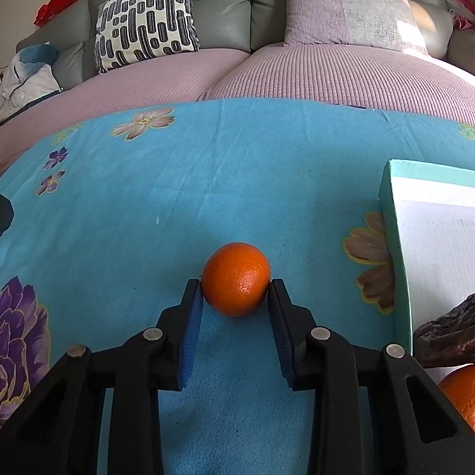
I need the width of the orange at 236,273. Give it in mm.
Around 30 mm, I'd say.
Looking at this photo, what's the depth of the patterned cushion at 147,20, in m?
The patterned cushion at 147,20 sits about 0.580 m away.
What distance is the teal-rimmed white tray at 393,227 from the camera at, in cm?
11.3 cm.
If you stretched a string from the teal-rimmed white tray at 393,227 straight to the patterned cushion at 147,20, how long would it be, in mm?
They're about 867 mm apart.
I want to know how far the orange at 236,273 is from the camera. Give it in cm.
10.8 cm or so.
